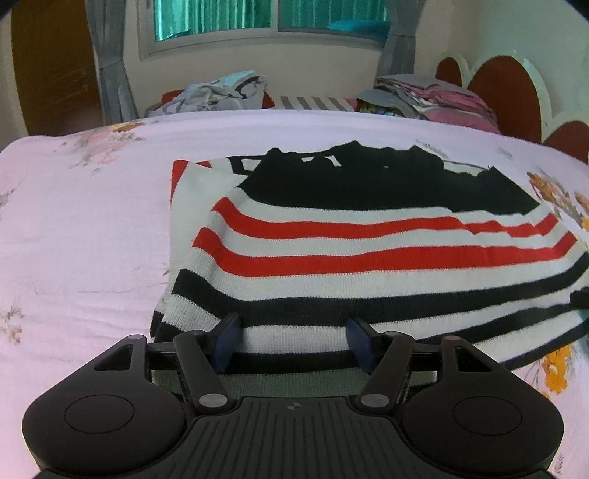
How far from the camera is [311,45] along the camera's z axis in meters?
1.35

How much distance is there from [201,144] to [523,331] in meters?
0.41

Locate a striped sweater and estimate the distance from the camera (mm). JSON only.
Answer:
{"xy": [368, 258], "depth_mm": 186}

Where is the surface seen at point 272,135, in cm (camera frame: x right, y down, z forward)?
(-3.2, -16.6, 35.5)

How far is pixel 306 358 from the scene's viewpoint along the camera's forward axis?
5.57 inches

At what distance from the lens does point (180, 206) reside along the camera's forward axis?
22.0 cm

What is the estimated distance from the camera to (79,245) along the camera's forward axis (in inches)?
7.85

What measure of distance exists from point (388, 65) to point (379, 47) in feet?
0.49

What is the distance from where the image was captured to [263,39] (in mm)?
1296

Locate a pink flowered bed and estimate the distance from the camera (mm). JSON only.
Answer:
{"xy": [92, 240], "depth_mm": 205}

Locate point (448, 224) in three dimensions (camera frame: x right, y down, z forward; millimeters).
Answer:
(131, -27, 209)

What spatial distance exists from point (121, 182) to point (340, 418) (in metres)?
0.33

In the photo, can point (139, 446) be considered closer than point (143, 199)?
Yes

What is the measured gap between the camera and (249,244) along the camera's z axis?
0.634 feet

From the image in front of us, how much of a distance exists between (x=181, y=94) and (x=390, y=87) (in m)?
0.98

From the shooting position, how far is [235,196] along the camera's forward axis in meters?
0.22

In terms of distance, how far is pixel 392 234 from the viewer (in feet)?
0.66

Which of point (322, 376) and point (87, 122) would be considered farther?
point (87, 122)

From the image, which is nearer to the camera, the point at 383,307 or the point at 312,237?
the point at 383,307
